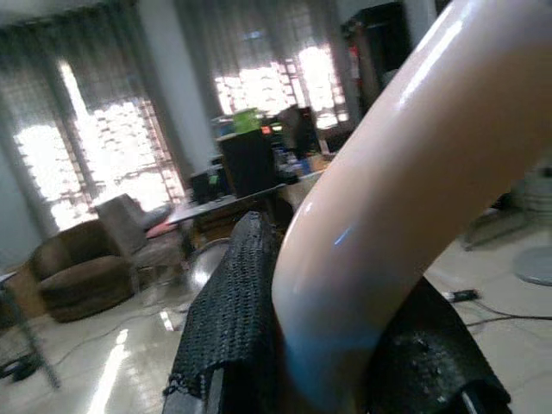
Calculate the distance from the point at (486, 48) to the point at (448, 180). Answer in centimetres.
2.5 cm
What's the camera depth reading for the point at (520, 46)? Answer in centimetres.
6.3 cm
How far off is the point at (455, 168) from whoever took this picture? Answer in centimetres.
7.0 cm
How far back from the lens is the point at (271, 305)? Answer in centimetres.
6.2 cm
What's the depth of the point at (486, 48) in this frame? Answer in centimetres.
6.5 cm
Please tell me the depth of the point at (448, 180) as seen from the camera. Answer in centimetres.
7.0 cm
